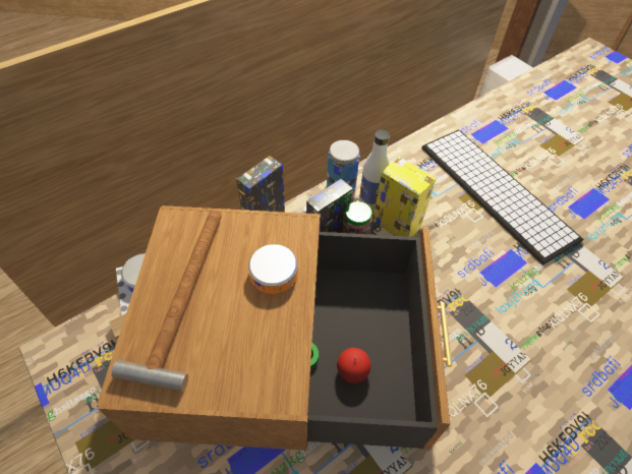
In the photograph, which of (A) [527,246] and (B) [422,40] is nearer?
(A) [527,246]

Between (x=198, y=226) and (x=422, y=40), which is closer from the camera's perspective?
(x=198, y=226)

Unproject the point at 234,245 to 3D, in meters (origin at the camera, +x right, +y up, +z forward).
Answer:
(-0.150, -0.016, 0.908)

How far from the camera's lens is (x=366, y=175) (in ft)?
3.56

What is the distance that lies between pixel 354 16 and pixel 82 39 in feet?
2.51

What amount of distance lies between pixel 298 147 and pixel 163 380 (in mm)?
1091

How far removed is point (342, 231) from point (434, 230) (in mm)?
242

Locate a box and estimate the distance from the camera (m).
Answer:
(403, 198), 1.038 m

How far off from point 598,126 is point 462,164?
0.46m

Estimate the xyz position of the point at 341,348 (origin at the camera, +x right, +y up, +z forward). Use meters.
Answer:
(0.050, -0.218, 0.970)

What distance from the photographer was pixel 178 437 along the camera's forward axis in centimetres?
84.7

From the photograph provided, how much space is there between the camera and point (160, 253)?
0.90 m

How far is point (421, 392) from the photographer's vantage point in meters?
0.85

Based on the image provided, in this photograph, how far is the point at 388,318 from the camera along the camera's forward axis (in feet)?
3.31

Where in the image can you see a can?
[273,269]

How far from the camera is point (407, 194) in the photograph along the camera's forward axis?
1021 mm

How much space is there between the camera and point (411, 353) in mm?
963

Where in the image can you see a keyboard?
(503, 196)

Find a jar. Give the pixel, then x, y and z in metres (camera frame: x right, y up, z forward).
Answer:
[343, 163], at (0.063, 0.170, 1.123)

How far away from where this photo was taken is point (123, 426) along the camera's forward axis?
80.8 centimetres

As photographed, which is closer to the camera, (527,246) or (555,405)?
(555,405)
